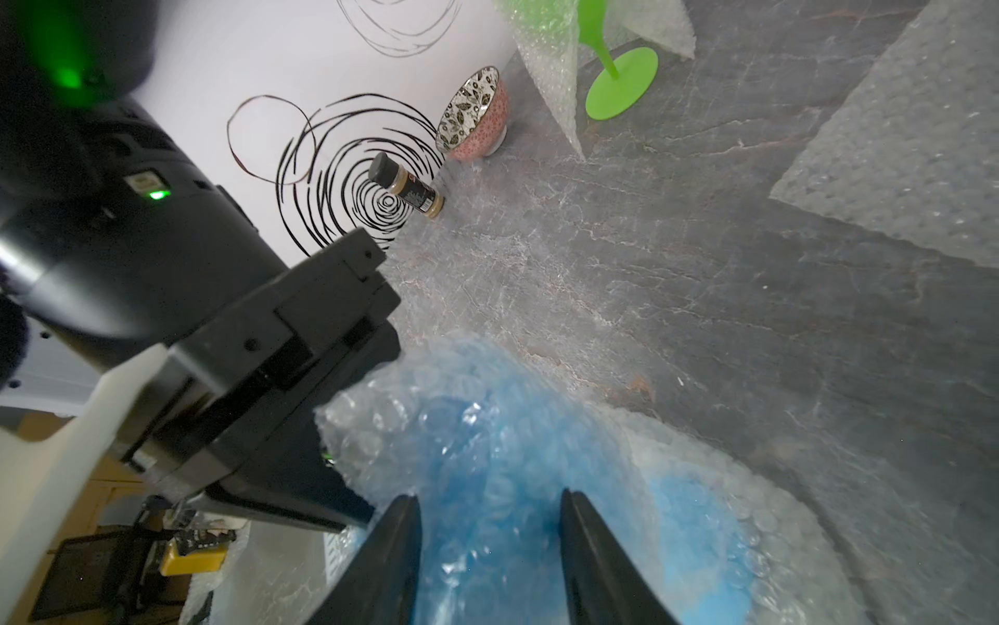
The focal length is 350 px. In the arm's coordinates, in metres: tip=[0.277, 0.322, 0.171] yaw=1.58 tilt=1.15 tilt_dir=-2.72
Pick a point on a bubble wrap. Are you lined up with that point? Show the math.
Bubble wrap: pixel (542, 20)
Where the gripper would land, going straight down: (492, 510)
Error right in the image ≈ 0.014 m
Error up in the image ≈ 0.314 m
Image right, in the arm's axes = (cos(yaw), sin(yaw)) = (cos(1.58), sin(1.58)) = (-0.009, 1.000)
Image up, in the arm's axes = (-sin(yaw), cos(yaw)) = (-1.000, -0.009)
Move = error right * image right + error up * image up = 0.014 * (-0.009, 1.000) + 0.314 * (-1.000, -0.009) = (-0.314, 0.011) m
New position = tip + move = (0.277, 0.322) + (-0.314, 0.011) = (-0.037, 0.333) m
Distance to move = sqrt((-0.314)^2 + 0.011^2) = 0.314 m
Lined up (within 0.02 m)? 0.314 >= 0.02, so no
